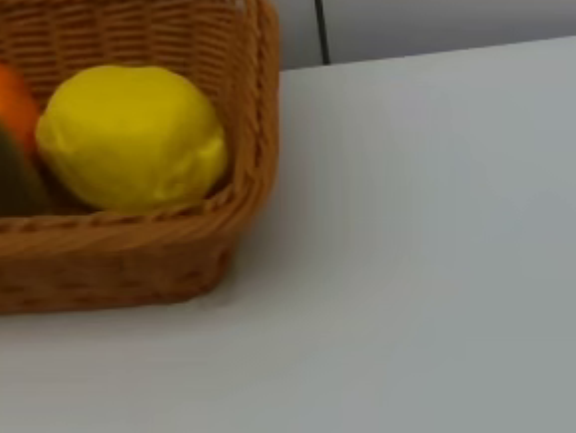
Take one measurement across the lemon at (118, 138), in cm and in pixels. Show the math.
Physical size: about 7.9 cm
Edge pixels: (36, 138), (224, 138)
Size in the image = 224 - 36 = 188 px
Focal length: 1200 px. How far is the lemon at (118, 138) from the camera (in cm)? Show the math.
Depth = focal length * physical size / size in the image = 1200 * 7.9 / 188 = 50.4 cm
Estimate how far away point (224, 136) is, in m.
0.546
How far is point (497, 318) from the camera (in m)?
0.536
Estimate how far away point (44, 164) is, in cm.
53.9
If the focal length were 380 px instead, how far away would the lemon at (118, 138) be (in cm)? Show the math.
Depth = focal length * physical size / size in the image = 380 * 7.9 / 188 = 16.0 cm
